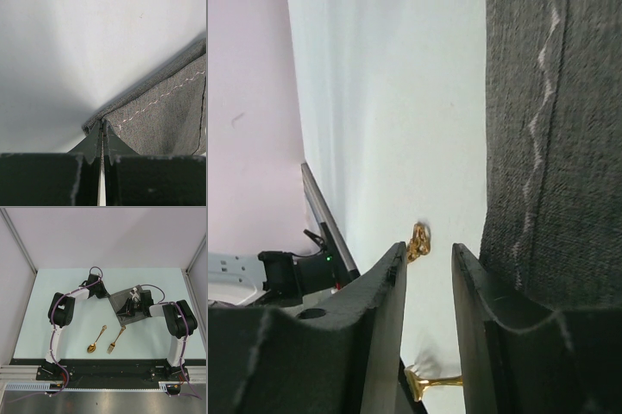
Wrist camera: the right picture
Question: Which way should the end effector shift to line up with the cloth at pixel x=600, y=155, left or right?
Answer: right

